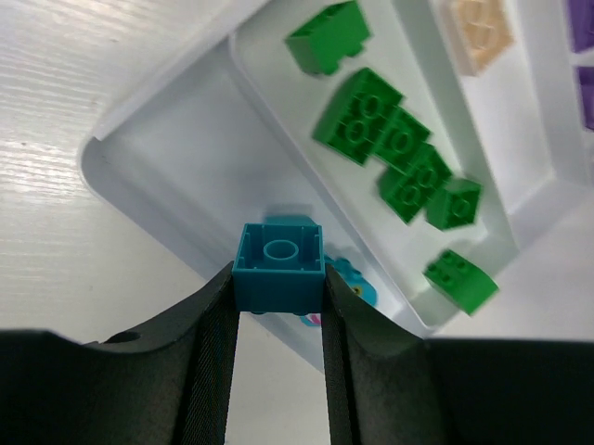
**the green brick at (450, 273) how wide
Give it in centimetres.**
3.3 centimetres

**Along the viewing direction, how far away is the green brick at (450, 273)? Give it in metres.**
0.294 metres

